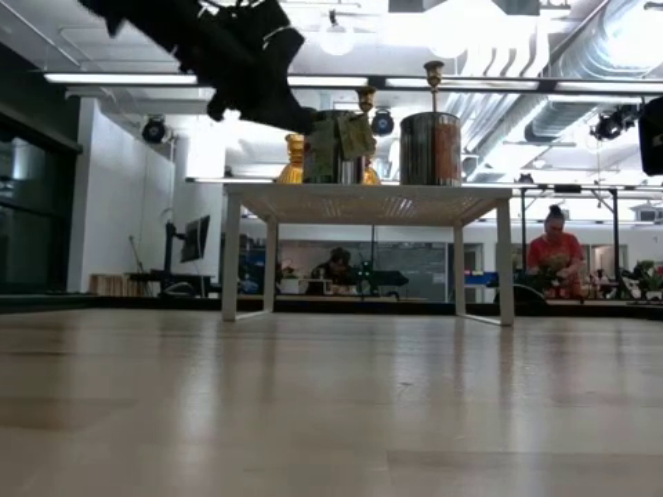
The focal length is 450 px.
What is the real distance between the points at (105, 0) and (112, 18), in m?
0.017
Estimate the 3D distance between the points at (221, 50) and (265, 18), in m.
0.062
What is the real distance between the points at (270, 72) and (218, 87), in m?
0.095
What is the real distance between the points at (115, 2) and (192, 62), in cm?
7.6
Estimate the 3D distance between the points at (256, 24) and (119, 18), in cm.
12.2
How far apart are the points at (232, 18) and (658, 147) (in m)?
0.425
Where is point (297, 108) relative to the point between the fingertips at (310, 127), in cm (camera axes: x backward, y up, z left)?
2.2, 1.5, 1.1
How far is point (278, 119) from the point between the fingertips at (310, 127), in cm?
4.2
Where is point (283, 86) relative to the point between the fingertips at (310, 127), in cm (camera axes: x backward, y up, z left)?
3.9, 3.3, 2.4
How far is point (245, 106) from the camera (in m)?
0.489
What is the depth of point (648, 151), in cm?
43.0
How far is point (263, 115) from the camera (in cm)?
48.7
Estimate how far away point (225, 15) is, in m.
0.434
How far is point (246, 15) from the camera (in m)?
0.445
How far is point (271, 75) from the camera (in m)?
0.390
